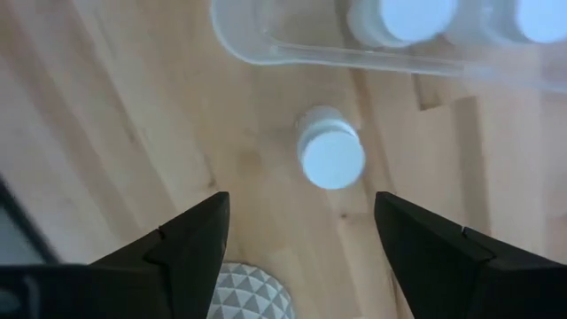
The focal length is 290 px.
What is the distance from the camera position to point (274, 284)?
0.29m

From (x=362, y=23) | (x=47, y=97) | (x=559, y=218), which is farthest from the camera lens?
(x=559, y=218)

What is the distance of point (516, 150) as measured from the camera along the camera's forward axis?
24.0cm

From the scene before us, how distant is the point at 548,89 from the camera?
0.725ft

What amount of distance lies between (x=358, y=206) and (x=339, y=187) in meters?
0.10

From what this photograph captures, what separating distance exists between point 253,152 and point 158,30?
0.12m

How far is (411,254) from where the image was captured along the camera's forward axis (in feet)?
0.27

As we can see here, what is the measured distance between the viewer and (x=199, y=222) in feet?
0.25

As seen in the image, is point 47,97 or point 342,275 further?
point 342,275

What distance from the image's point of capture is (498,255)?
6.2 cm

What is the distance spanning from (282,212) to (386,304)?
6.72 inches

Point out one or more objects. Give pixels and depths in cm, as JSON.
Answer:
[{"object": "bottle", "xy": [332, 158], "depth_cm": 17.6}]

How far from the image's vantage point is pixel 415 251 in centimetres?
8.2

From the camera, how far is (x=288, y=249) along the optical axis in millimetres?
301

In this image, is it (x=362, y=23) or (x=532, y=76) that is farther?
(x=532, y=76)

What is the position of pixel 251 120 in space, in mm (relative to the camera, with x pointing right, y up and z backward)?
(-25, 31, -237)

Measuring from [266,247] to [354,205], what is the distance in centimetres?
10.2

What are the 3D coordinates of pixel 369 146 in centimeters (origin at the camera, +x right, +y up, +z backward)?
(7.4, 0.9, -24.1)
